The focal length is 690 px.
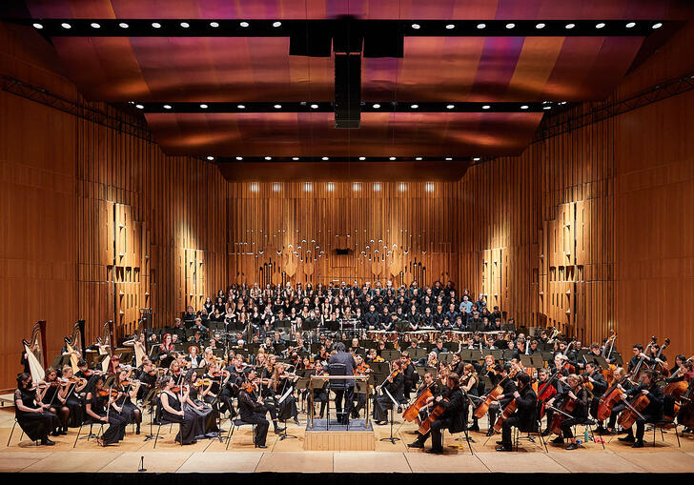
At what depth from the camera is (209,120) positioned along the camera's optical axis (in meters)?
17.0

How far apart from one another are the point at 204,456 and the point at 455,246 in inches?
742

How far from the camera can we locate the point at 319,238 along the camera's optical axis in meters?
26.5

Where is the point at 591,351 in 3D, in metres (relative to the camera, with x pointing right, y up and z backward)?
(4.79, -2.13, -13.43)

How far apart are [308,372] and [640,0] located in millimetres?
8186

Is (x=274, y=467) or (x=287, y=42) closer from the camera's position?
(x=274, y=467)

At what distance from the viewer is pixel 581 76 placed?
547 inches

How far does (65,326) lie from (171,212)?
6.28m

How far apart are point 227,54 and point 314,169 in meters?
9.97

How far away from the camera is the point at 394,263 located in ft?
85.8

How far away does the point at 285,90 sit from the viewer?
14.6 meters

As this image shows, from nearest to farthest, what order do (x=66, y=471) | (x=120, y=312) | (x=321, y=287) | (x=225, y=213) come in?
(x=66, y=471), (x=120, y=312), (x=321, y=287), (x=225, y=213)

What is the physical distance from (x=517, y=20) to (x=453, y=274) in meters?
15.1

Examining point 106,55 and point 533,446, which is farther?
point 106,55

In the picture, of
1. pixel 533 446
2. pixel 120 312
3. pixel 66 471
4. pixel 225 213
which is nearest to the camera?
pixel 66 471

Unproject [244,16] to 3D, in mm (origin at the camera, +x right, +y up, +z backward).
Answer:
(-1741, 3838, -11648)

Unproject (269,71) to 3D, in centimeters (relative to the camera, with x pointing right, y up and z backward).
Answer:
(-156, 344, -1380)

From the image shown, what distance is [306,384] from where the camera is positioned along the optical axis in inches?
393

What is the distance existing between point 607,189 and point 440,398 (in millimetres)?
9540

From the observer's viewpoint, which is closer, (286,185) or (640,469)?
(640,469)

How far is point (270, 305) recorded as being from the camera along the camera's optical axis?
62.1 ft

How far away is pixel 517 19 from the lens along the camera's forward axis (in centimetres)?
1182

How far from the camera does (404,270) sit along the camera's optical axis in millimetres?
26078
